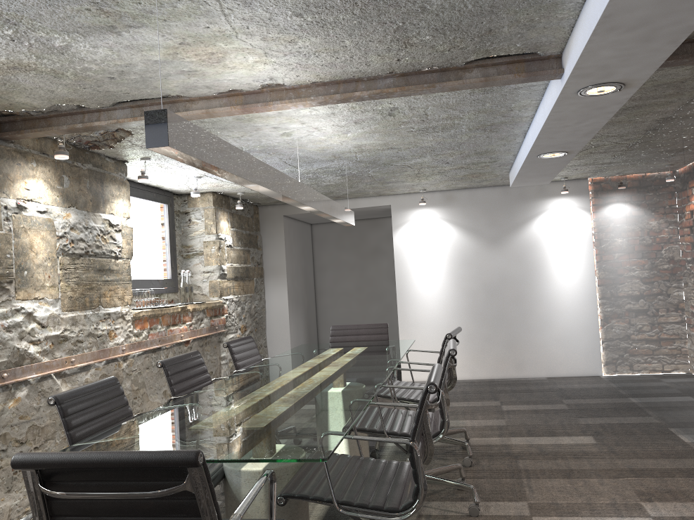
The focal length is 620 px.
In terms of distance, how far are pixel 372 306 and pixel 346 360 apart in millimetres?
4784

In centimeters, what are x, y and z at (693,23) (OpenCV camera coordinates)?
(120, -82, 214)

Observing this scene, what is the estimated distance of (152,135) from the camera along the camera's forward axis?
6.07 feet

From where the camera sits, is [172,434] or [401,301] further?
[401,301]

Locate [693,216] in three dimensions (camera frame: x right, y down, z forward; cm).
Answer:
(211, -26, 377)

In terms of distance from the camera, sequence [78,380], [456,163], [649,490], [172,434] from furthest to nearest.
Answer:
[456,163] → [78,380] → [649,490] → [172,434]

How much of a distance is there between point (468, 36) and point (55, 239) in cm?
263

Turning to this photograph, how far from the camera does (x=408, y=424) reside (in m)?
3.23

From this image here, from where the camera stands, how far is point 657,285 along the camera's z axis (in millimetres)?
4589

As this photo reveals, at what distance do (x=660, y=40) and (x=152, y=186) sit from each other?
445 cm

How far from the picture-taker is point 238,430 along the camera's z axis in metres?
2.14

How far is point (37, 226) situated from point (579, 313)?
17.8 feet

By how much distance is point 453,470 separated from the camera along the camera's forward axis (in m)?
3.42

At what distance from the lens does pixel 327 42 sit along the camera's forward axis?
2.48 metres

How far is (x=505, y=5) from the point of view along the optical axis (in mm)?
2233

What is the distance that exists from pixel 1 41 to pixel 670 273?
4.11 m

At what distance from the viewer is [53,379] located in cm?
359

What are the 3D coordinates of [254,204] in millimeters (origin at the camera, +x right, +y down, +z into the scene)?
(-1100, -663, 7401)

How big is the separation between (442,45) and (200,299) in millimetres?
4206

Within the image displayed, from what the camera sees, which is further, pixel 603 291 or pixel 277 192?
pixel 603 291

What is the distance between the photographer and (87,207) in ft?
13.2

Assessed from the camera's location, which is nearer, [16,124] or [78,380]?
[16,124]

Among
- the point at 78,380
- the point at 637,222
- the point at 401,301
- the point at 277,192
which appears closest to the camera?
the point at 277,192
